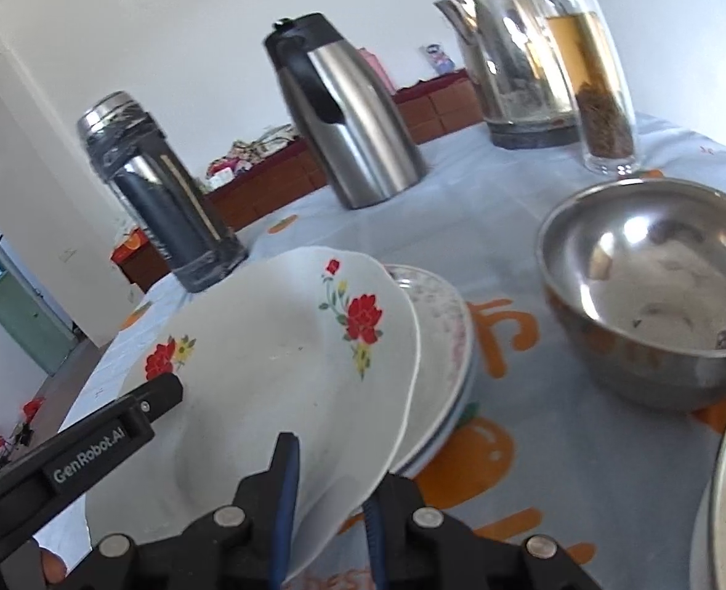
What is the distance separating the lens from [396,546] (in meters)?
0.07

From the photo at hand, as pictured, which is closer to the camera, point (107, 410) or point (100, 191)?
point (107, 410)

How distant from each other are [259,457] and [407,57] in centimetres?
251.5

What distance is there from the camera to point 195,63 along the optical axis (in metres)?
2.04

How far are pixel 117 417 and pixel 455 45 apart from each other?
2.59m

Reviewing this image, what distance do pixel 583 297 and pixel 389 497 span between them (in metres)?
0.12

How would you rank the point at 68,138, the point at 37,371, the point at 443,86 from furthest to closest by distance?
1. the point at 37,371
2. the point at 68,138
3. the point at 443,86

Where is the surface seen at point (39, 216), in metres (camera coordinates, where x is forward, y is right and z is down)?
(2.579, -3.023, -0.908)

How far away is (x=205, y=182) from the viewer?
8.218 feet

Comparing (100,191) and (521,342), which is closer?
(521,342)

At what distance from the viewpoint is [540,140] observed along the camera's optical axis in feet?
1.31

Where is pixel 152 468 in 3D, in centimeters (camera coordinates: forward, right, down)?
(15.1, -10.4, 8.3)

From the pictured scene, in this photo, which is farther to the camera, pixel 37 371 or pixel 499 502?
pixel 37 371

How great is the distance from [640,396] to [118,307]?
393.0 centimetres

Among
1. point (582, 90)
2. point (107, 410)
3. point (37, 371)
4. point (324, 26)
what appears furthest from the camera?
point (37, 371)

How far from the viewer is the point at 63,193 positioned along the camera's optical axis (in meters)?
2.47

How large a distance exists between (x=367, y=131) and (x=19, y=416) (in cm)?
596.1

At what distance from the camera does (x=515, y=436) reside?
14.9 centimetres

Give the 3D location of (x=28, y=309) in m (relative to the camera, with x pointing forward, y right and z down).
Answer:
(4.285, -5.294, -0.008)

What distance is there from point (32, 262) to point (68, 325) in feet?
8.40

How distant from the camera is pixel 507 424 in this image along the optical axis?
0.16 m

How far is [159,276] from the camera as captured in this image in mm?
2482

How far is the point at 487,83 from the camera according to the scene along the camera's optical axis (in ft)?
1.36
